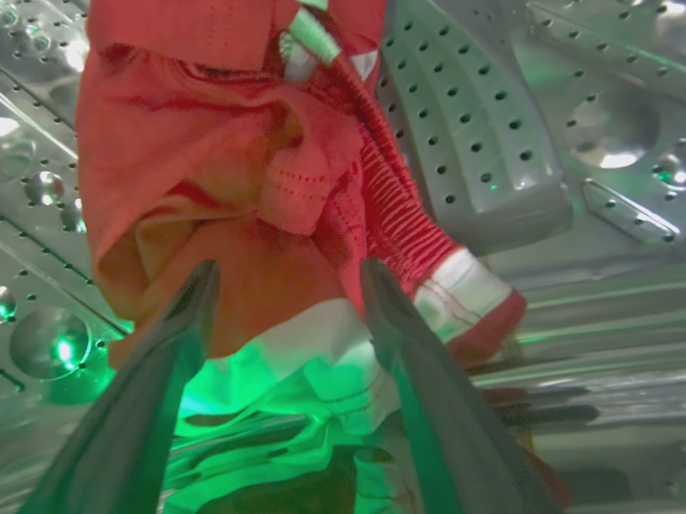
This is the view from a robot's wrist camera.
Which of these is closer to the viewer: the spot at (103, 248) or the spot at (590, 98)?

spot at (103, 248)

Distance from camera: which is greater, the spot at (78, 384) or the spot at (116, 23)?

spot at (78, 384)

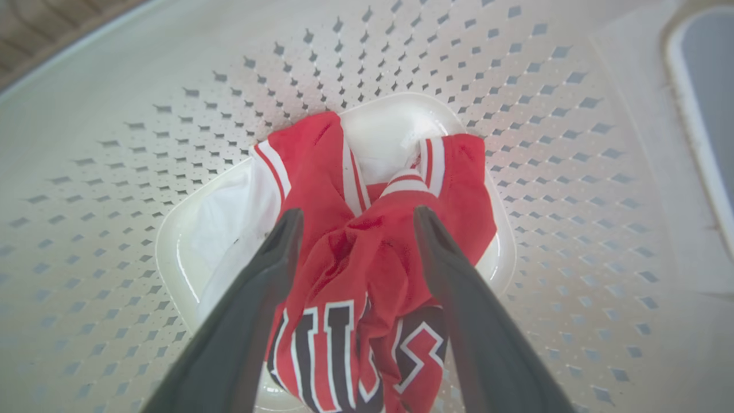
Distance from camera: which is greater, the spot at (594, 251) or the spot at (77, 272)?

spot at (594, 251)

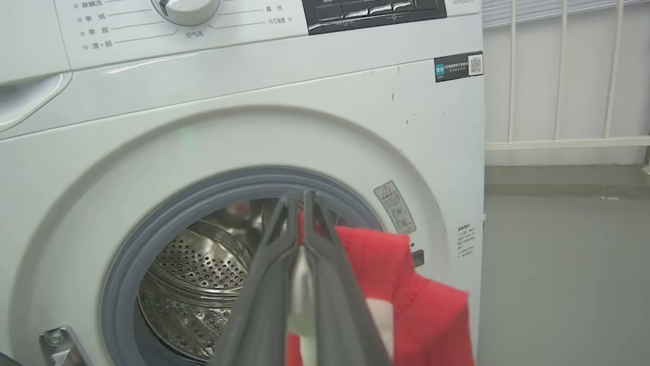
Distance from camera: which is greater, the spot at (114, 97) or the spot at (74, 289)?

spot at (74, 289)

